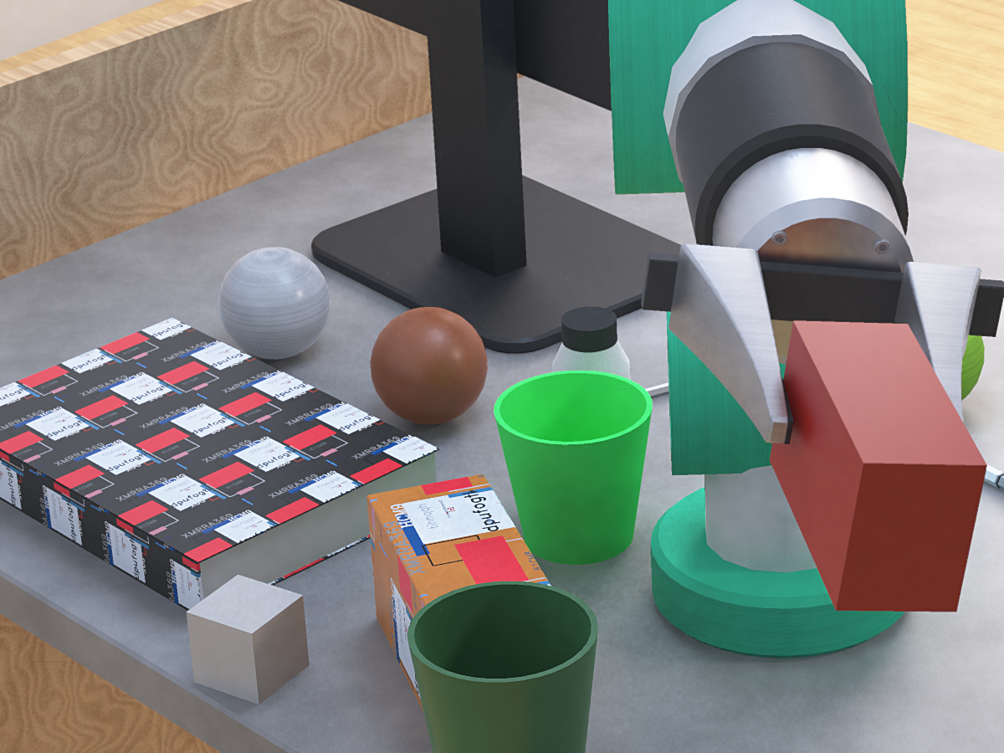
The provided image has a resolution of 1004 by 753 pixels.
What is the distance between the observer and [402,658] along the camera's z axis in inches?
59.28

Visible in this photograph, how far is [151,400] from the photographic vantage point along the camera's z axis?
171.3 cm

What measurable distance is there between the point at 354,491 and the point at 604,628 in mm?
164

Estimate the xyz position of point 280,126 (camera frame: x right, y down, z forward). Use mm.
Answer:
(-154, -173, 2120)

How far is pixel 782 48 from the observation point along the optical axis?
1090mm

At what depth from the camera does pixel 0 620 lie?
208.4 cm

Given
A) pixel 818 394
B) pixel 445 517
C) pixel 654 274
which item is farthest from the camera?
pixel 445 517

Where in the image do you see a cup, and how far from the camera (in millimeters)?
(575,478), 1562 millimeters

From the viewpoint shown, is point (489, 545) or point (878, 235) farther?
point (489, 545)

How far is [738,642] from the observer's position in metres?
1.503

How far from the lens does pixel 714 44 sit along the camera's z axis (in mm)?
1107

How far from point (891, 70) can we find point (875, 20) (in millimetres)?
19

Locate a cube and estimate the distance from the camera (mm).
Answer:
(248, 638), 1477 mm

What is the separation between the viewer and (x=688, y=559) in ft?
5.009

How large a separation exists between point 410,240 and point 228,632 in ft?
1.688

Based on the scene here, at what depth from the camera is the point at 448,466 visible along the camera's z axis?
169.8cm

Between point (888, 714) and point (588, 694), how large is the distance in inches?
7.19

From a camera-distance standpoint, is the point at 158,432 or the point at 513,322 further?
the point at 513,322

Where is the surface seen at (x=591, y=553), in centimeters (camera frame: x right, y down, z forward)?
(4.7, 9.2, 159.2)
